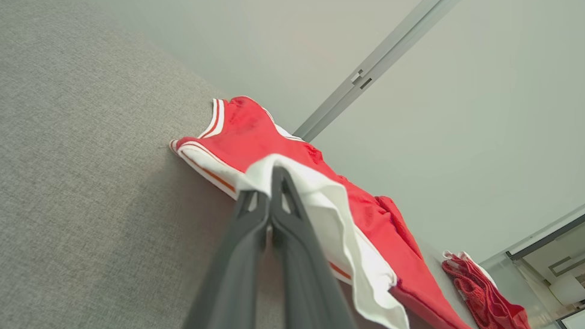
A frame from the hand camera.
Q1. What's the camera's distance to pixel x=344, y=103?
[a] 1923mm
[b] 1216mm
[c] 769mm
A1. c

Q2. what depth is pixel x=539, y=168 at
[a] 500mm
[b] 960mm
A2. b

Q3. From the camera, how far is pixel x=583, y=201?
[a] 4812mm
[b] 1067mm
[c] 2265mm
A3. b

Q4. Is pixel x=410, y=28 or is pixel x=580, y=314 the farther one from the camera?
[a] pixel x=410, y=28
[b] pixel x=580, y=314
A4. b

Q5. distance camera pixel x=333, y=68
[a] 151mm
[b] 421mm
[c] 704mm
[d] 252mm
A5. c

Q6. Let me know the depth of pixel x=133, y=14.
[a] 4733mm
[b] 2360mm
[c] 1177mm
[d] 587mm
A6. d

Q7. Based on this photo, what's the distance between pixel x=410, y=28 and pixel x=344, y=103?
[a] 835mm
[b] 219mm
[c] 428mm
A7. b

